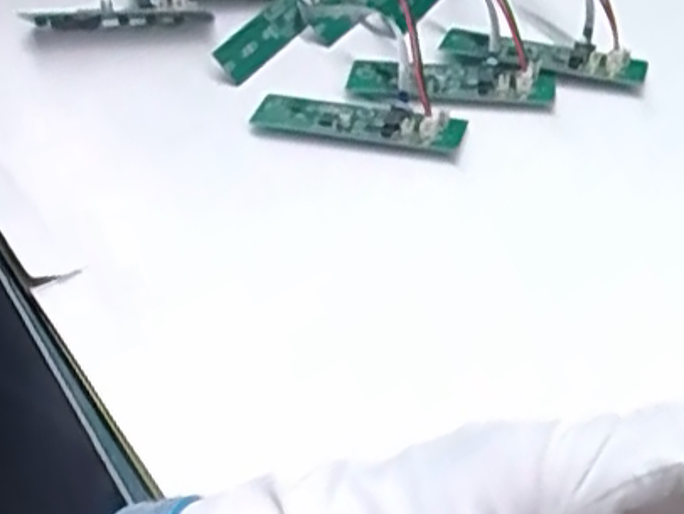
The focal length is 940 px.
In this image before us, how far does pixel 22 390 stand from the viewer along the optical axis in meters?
0.77

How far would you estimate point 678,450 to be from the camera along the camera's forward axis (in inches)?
7.28

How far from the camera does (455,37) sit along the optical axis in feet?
1.31

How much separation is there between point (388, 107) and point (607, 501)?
0.703 feet

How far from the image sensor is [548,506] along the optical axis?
186 millimetres

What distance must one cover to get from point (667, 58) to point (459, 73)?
152 mm

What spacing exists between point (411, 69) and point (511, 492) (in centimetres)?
21.5

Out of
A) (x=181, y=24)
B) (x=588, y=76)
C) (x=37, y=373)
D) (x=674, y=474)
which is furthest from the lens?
(x=37, y=373)

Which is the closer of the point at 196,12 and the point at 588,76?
the point at 588,76

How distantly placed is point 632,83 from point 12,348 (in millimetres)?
562

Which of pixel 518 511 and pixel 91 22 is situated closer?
pixel 518 511

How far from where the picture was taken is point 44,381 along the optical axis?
0.76m

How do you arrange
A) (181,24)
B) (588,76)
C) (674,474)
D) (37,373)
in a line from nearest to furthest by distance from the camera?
(674,474), (588,76), (181,24), (37,373)

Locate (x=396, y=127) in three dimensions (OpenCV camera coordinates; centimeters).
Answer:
(2.1, -5.0, 35.8)

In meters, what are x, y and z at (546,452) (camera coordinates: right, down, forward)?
(0.041, 0.039, 0.189)

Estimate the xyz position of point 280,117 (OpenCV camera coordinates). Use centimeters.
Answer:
(-2.5, -5.6, 37.7)

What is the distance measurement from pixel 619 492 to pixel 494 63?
0.756 feet

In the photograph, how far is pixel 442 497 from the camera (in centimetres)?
19.0

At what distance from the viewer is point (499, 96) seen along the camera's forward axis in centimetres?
37.3

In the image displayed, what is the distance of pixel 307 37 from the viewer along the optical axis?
0.41m

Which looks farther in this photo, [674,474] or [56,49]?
[56,49]

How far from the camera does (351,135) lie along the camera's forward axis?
36.1 centimetres

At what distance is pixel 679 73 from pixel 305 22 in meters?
0.20
